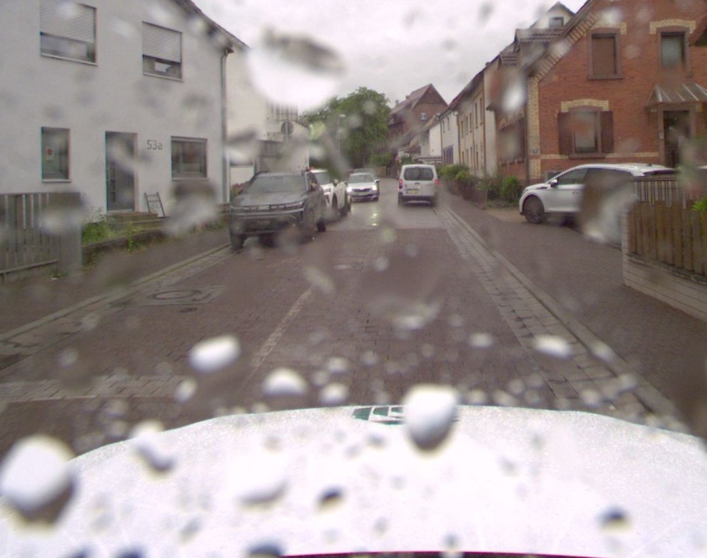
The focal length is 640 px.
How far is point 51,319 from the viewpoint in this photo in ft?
25.3

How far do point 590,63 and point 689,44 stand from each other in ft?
50.5

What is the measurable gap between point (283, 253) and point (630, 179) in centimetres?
736

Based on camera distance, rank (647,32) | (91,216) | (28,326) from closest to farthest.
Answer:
1. (28,326)
2. (91,216)
3. (647,32)

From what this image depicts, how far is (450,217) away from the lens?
68.9ft

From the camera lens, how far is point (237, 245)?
47.8 feet

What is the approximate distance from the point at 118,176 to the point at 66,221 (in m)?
6.56

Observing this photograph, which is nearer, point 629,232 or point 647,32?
point 629,232

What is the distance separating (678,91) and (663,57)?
1.38 meters

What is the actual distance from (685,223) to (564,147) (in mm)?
18040

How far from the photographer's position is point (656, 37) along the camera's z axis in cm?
2198

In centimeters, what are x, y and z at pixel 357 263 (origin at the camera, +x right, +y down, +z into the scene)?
(10, -29, 1092)

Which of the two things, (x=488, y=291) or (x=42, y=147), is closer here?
(x=488, y=291)

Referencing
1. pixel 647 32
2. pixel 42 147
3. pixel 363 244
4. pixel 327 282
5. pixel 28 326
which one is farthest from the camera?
pixel 647 32

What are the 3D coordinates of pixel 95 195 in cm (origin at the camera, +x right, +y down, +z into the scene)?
(-631, -212, 1613)

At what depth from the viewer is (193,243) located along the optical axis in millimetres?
14911

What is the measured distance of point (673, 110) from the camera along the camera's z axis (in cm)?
2231

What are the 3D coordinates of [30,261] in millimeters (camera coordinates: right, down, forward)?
(-4910, -333, 10249)

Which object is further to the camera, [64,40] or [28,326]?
[64,40]

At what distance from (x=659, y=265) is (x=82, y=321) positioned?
633cm

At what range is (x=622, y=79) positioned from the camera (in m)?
22.3

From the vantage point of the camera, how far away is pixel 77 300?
28.9 ft

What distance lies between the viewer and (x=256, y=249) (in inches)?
552
